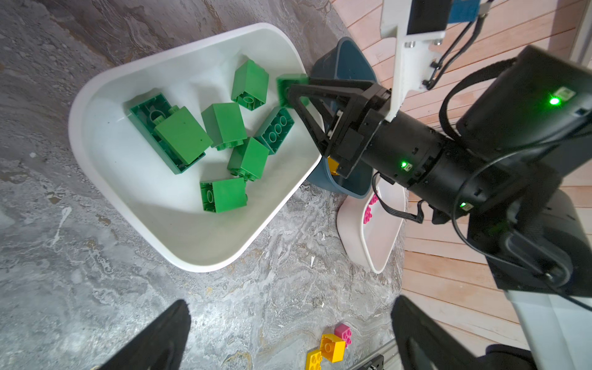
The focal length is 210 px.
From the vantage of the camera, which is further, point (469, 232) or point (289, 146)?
point (289, 146)

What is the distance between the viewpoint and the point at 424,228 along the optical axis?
790mm

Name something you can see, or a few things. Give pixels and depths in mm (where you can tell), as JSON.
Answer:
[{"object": "green lego", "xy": [283, 83]}, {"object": "white container", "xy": [198, 259], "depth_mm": 186}]

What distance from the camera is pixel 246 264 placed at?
0.927 ft

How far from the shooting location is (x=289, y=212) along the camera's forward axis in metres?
0.340

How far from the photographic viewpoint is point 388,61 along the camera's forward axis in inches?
22.73

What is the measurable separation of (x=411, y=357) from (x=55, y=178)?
253mm

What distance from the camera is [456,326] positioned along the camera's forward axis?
26.45 inches

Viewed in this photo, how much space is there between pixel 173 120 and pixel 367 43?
21.98 inches

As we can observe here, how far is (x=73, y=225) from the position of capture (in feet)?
0.550

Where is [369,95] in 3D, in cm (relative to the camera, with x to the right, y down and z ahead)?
(7.2, -8.1, 18.6)

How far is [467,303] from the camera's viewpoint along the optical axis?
2.186 feet

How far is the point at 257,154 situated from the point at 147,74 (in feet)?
0.406

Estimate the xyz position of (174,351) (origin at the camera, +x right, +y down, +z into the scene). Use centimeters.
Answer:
(-4.5, 5.9, 8.1)

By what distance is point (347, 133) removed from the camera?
0.188 meters

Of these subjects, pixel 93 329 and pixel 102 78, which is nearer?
pixel 102 78

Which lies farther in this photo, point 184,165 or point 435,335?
point 184,165

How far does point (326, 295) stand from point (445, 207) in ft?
0.970
